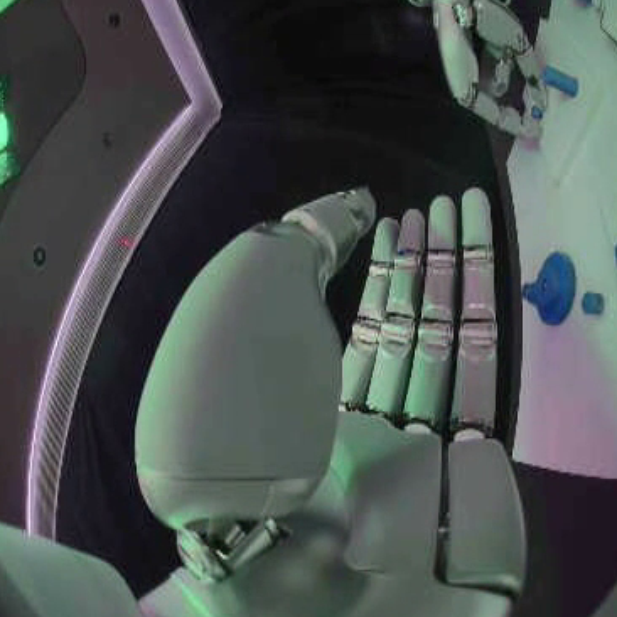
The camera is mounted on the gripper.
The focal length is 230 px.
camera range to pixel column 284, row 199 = 70.7 cm
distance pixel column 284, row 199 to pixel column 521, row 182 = 63.8 cm
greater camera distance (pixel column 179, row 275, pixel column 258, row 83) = pixel column 258, row 83
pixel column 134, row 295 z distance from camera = 85.5 cm
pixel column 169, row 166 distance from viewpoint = 98.9 cm
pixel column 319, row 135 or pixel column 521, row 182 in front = pixel column 521, row 182
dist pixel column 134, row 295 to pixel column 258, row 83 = 100.5 cm
